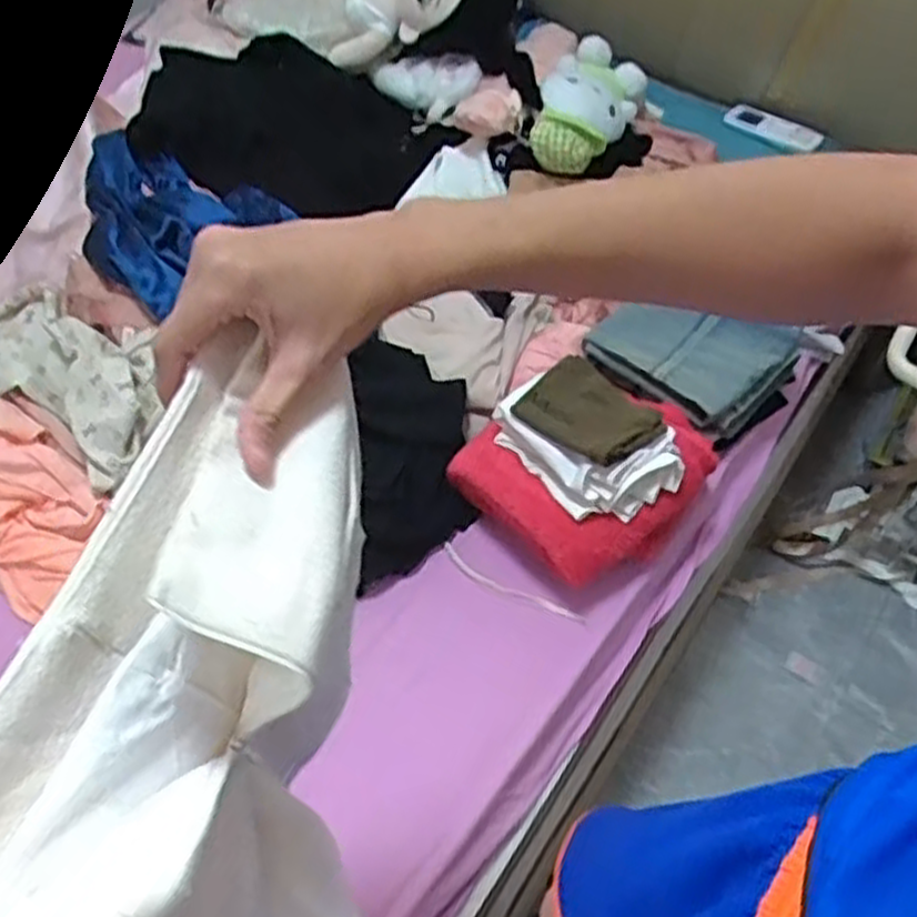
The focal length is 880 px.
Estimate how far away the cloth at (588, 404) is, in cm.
99.7
